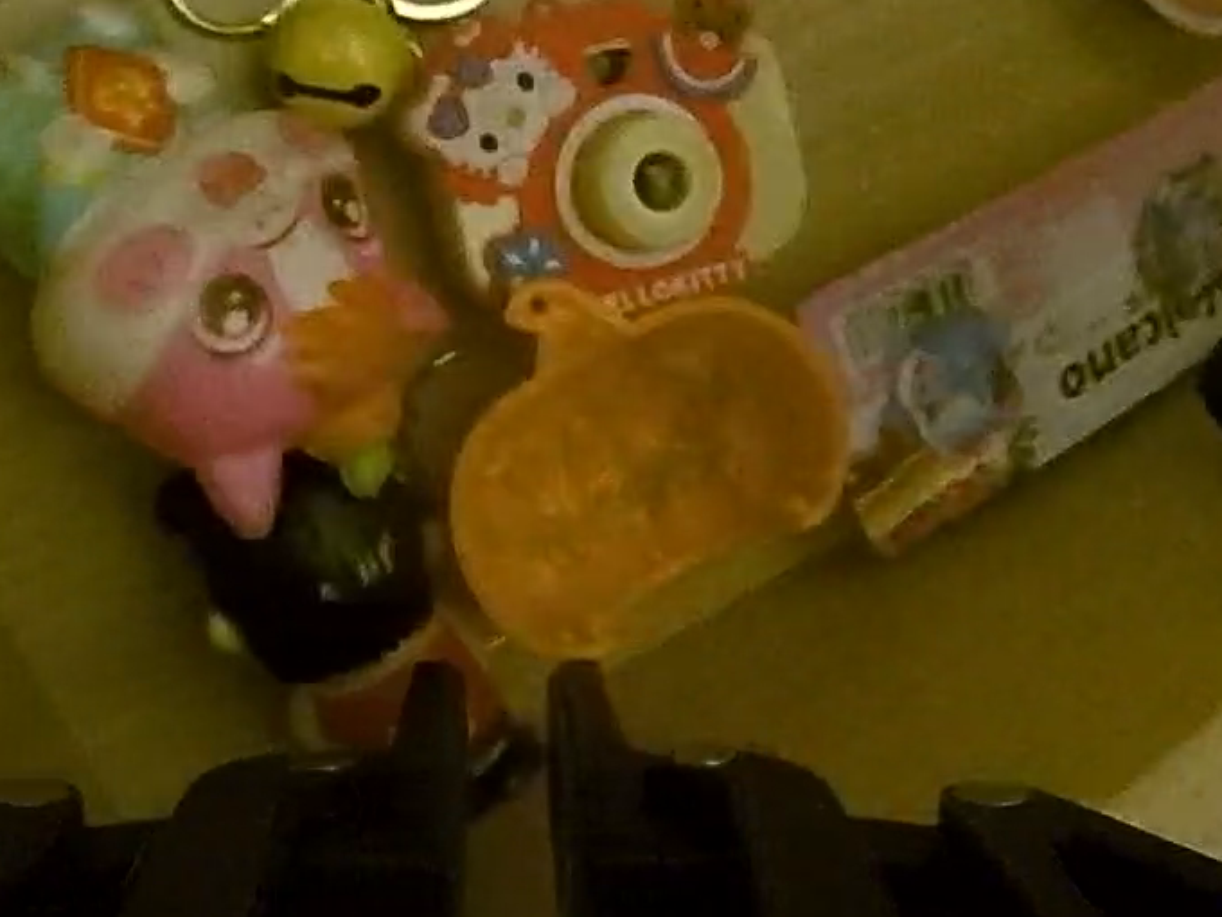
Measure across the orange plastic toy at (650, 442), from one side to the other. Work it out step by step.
Actual span ≈ 4.7 cm
Opposite edges: (635, 610), (663, 308)
Span in pixels = sqrt((663 - 635)^2 + (610 - 308)^2) = 303 px
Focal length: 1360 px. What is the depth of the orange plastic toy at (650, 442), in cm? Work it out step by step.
Distance = focal length * actual span / span in pixels = 1360 * 4.7 / 303 = 21.1 cm
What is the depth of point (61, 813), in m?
0.088
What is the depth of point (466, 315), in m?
0.209
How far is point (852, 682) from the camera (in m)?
0.202
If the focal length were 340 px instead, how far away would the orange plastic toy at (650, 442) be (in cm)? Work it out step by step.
Distance = focal length * actual span / span in pixels = 340 * 4.7 / 303 = 5.3 cm
